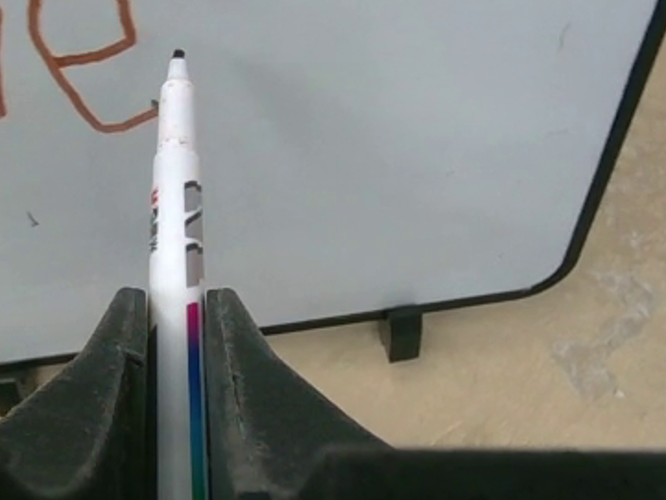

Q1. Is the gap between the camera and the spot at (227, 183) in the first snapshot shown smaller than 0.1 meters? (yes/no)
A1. no

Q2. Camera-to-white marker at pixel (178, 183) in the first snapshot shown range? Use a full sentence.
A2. In camera coordinates, the white marker at pixel (178, 183) in the first snapshot shown has a depth of 0.153 meters.

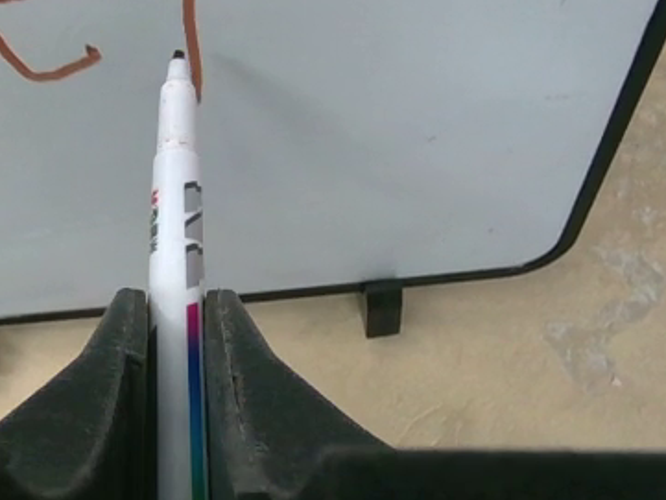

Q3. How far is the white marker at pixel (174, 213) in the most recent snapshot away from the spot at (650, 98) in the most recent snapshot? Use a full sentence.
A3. The white marker at pixel (174, 213) in the most recent snapshot and the spot at (650, 98) in the most recent snapshot sit about 0.253 meters from each other.

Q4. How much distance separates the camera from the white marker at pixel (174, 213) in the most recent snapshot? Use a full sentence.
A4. Looking through the camera, the white marker at pixel (174, 213) in the most recent snapshot is about 0.149 meters away.

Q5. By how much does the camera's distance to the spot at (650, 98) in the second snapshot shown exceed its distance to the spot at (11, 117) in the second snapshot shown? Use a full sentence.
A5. Along the depth axis, the spot at (650, 98) in the second snapshot shown lies beyond the spot at (11, 117) in the second snapshot shown by 0.138 meters.

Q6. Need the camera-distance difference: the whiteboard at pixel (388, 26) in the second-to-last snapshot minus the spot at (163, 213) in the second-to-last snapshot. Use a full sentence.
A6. The whiteboard at pixel (388, 26) in the second-to-last snapshot sits deeper in the scene than the spot at (163, 213) in the second-to-last snapshot, by 0.072 meters.

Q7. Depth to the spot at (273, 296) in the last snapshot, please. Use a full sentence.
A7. The spot at (273, 296) in the last snapshot appears at a camera distance of 0.291 meters.

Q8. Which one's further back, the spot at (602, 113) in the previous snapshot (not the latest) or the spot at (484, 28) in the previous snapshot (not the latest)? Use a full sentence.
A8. Seen from the camera, of the spot at (602, 113) in the previous snapshot (not the latest) and the spot at (484, 28) in the previous snapshot (not the latest) the further one is the spot at (602, 113) in the previous snapshot (not the latest).

